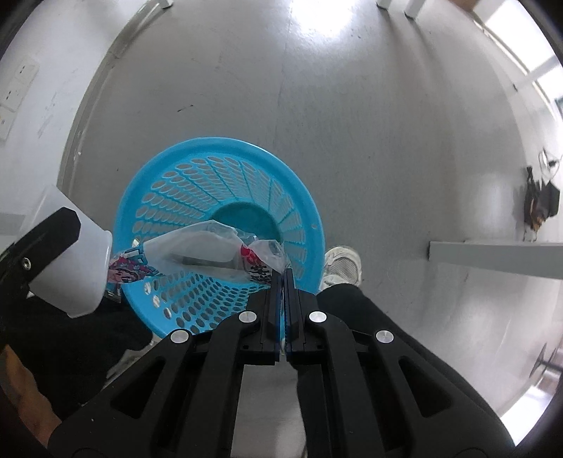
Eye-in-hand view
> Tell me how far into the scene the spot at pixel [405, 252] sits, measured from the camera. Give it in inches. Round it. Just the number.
18
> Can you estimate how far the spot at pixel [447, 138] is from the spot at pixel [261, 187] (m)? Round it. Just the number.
0.60
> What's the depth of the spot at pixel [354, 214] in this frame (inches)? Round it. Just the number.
18
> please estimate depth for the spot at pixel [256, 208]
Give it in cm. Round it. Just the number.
47
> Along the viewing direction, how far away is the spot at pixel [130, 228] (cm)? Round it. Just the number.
24
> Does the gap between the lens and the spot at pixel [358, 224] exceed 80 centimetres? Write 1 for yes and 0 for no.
0
